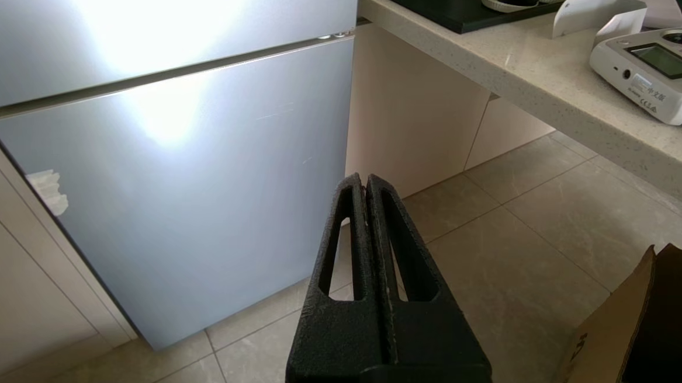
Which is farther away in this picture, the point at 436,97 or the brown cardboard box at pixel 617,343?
the point at 436,97
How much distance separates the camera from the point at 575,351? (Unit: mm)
roughly 1052 millimetres
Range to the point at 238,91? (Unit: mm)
roughly 703 millimetres
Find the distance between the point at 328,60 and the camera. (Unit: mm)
roughly 767 millimetres
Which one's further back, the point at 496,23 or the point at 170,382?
the point at 170,382
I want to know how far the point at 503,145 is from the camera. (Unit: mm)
roughly 1586 millimetres
